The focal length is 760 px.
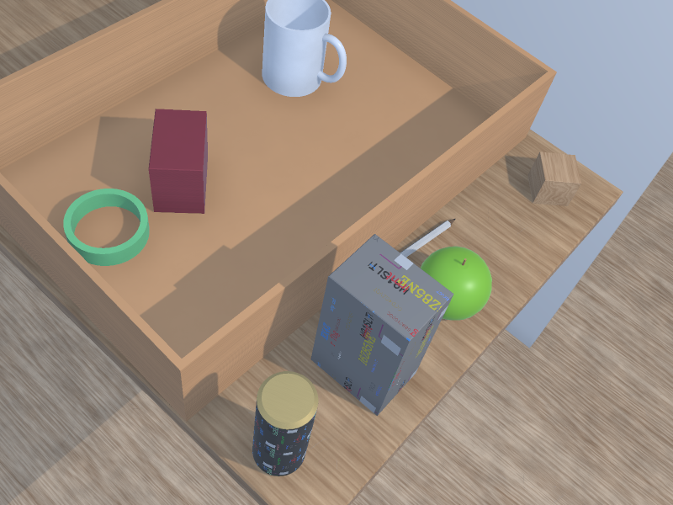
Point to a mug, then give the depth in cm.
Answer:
(298, 49), 96.2 cm

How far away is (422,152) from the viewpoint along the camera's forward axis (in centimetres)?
100.2

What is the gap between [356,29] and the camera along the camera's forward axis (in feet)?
3.69

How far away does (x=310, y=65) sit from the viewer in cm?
99.2

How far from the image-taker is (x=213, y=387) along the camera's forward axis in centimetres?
75.4

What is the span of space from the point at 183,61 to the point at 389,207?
0.41 m

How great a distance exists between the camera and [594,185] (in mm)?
1010

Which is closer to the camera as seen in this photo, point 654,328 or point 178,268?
point 178,268

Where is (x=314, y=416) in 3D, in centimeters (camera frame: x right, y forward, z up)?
(-1.9, 64.6, -14.0)

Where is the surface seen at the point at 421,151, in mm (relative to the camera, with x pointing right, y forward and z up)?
(112, 1003, 135)

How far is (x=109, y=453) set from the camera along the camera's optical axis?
4.741 feet

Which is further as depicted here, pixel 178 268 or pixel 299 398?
pixel 178 268

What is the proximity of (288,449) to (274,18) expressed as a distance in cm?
58.9

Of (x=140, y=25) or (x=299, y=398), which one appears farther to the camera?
(x=140, y=25)

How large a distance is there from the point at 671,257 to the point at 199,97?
4.460 ft

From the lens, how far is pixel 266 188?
3.072ft

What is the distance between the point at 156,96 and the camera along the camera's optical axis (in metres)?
1.00

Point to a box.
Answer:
(377, 322)

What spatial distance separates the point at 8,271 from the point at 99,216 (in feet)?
2.87
